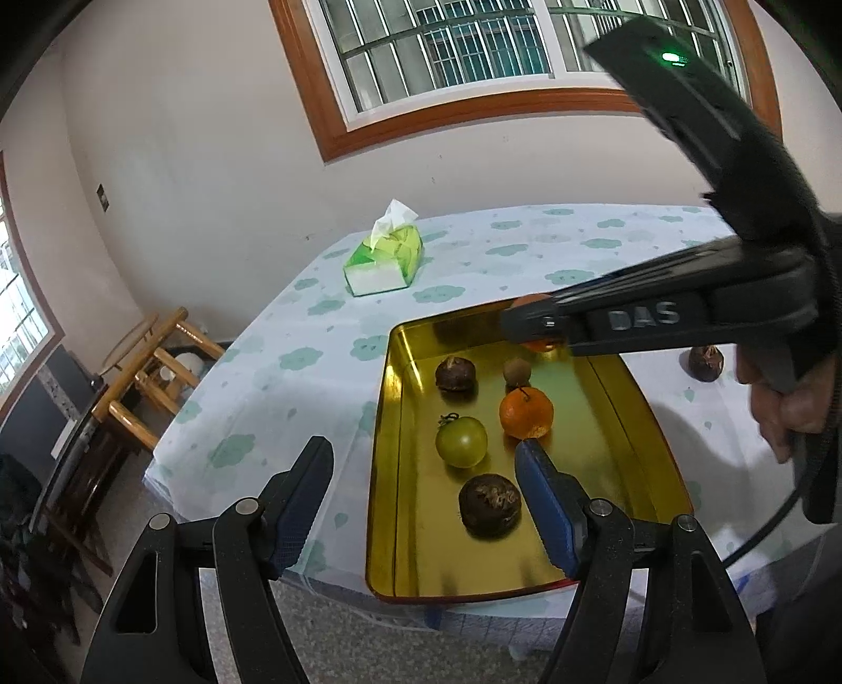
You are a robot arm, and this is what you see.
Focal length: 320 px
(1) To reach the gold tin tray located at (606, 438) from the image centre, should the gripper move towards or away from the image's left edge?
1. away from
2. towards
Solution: 1
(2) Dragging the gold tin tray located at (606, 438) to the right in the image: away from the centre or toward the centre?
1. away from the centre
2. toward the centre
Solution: 1
